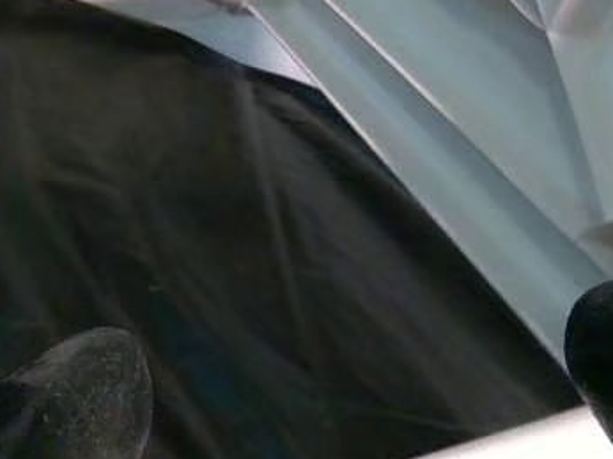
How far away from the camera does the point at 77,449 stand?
75 mm

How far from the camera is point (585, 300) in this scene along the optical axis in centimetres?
10.6

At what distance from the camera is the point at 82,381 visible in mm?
80

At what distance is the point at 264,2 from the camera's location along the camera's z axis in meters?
0.545
